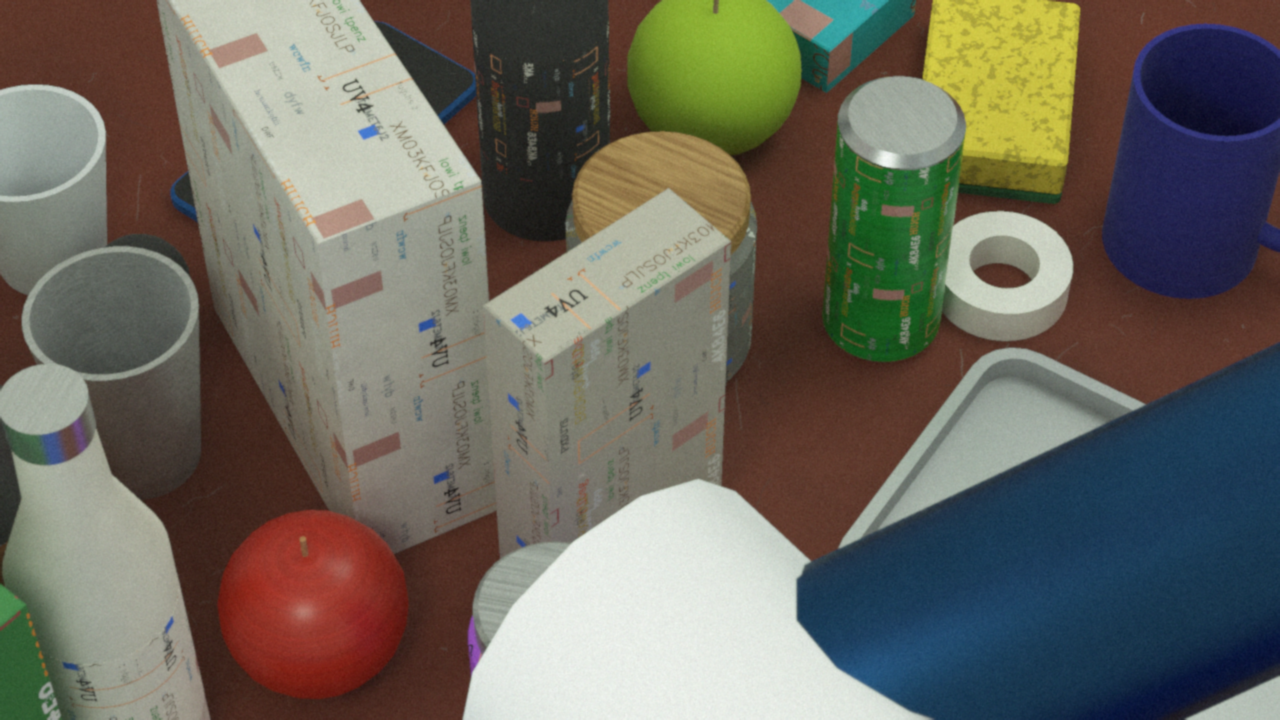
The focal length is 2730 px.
For this photo, is the cup at <123, 333> or the bottle at <92, 564> closer to the camera?
the bottle

is the spot at pixel <1217, 629> behind the spot at pixel <559, 132> depth-wise
nope

Which is nearer to the camera, would you say: the box at <609, 374> or the spot at pixel <1046, 209>?
the box at <609, 374>

depth from camera for the spot at pixel <982, 66>
Use millimetres. A rough figure will do.
1295 mm

Work out whether the spot at pixel <825, 280> or the spot at pixel <48, 646> is the more distant one.
the spot at pixel <825, 280>

